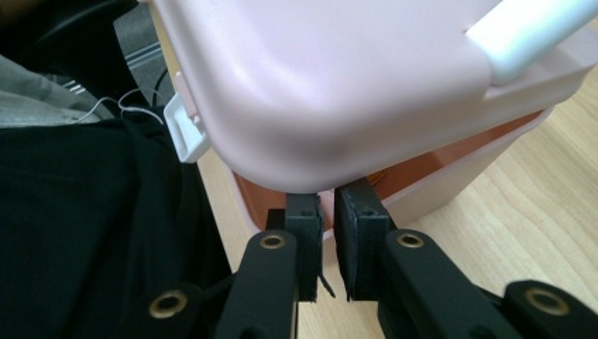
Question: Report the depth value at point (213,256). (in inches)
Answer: 10.6 inches

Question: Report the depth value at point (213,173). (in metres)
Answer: 0.293 metres

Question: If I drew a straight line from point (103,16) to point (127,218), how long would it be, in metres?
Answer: 0.286 metres

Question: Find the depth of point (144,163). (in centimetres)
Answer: 29.2 centimetres

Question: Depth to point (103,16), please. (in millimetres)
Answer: 388 millimetres

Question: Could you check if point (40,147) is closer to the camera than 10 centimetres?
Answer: No

